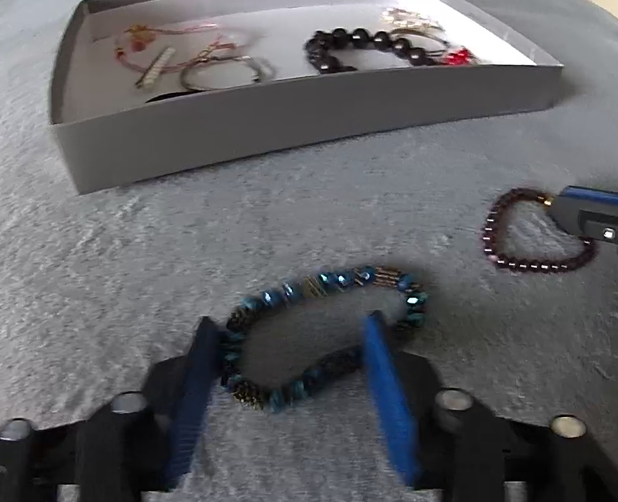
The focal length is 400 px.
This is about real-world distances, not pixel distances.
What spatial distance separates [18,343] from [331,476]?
10.9 centimetres

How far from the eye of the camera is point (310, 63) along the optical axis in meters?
0.226

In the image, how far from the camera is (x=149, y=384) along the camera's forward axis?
0.083 m

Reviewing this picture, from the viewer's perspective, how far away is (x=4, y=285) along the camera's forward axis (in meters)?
0.118

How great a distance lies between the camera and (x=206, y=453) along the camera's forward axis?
0.099 meters

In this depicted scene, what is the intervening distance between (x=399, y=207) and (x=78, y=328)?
0.425 ft

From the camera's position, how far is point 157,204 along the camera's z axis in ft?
0.491

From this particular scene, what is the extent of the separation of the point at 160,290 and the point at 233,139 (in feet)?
0.221

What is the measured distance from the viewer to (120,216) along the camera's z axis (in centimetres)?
14.4

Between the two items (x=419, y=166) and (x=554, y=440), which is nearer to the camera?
(x=554, y=440)

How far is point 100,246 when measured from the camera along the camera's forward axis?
135mm

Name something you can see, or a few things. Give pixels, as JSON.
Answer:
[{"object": "blue bracelet", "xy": [326, 338]}]

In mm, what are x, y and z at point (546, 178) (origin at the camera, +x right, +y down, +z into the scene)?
(128, -37, 184)

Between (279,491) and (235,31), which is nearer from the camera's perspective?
(279,491)

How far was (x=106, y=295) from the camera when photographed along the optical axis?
12.4 cm

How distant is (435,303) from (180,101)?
0.376 ft

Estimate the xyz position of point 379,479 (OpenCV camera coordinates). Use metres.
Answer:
(0.020, 0.064, 0.098)
